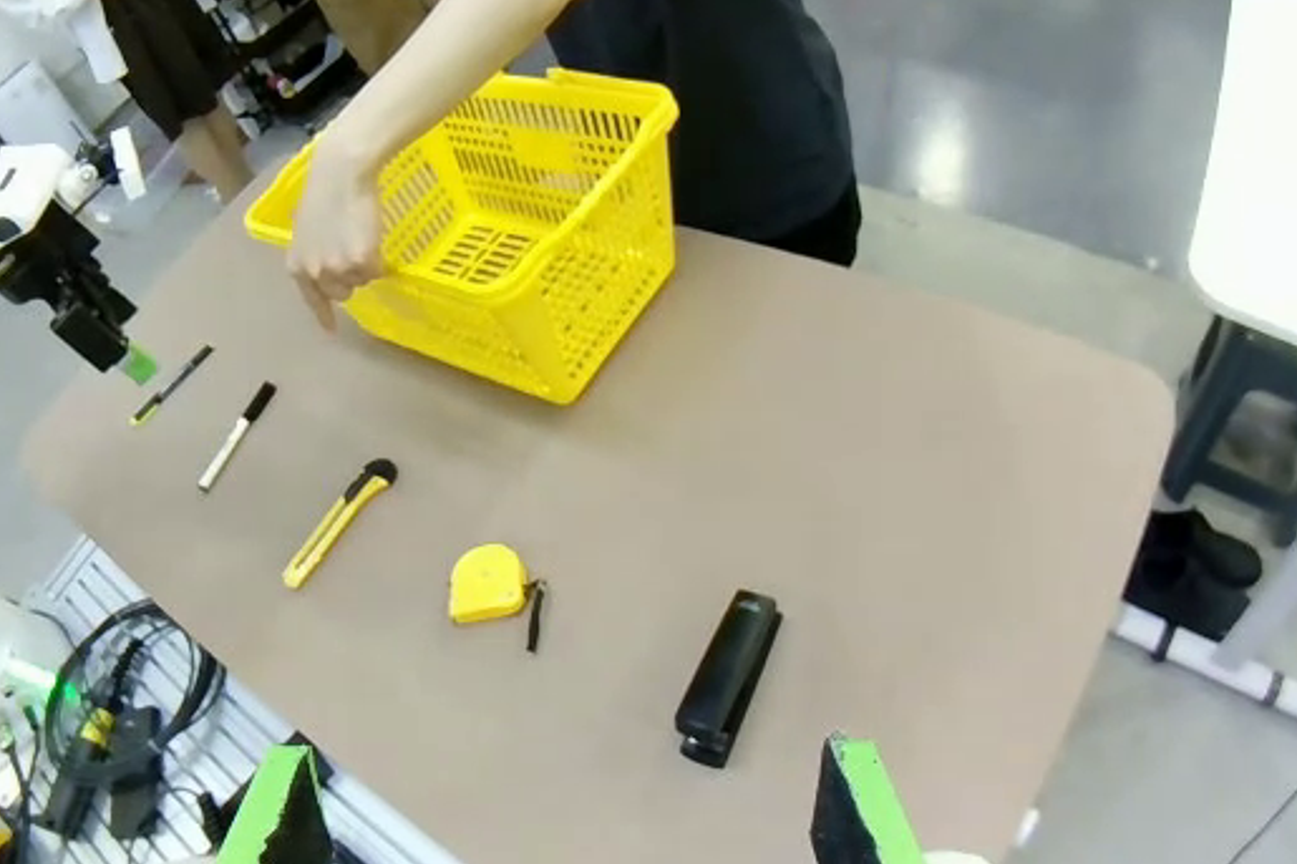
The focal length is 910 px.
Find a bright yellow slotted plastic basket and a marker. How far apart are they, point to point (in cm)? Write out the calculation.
Bright yellow slotted plastic basket: at (527, 210), depth ≈ 92.9 cm
Marker: at (265, 396), depth ≈ 94.2 cm
Offset in the image plane ≈ 34.1 cm
Depth offset = 94.2 − 92.9 = 1.3 cm
Total distance = √(offset in the image plane² + depth offset²) = √(34.1² + 1.3²) = 34.1 cm
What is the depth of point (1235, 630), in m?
1.134
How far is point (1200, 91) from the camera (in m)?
2.001
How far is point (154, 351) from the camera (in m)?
1.076
